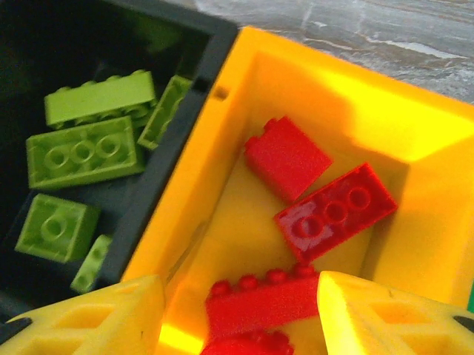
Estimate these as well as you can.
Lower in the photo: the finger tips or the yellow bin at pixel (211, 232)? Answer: The finger tips.
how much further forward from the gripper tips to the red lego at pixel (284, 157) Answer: Approx. 8.1 cm.
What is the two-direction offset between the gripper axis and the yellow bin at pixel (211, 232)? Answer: 1.8 cm left; 3.7 cm down.
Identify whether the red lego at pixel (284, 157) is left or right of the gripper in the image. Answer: Right.
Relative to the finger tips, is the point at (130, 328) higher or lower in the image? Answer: Lower.
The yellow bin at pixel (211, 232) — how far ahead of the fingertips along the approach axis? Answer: Approx. 8.1 cm.
